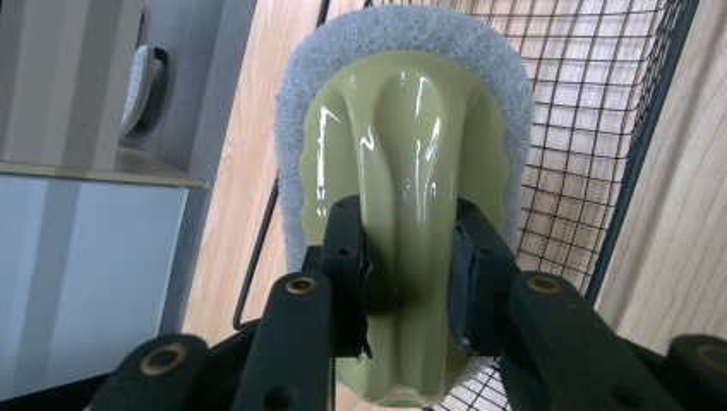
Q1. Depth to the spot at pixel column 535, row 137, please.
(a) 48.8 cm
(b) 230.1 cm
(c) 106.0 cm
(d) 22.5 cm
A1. d

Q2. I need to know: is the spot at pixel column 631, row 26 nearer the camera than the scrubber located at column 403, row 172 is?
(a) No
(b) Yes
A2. a

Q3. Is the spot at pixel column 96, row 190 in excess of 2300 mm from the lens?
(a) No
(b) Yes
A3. a

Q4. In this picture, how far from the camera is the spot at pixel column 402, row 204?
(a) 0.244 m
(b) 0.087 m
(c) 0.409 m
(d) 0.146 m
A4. b

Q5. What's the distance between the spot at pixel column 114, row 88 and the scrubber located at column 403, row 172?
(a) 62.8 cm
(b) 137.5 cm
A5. b

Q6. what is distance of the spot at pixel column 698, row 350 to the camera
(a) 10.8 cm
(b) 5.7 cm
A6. b

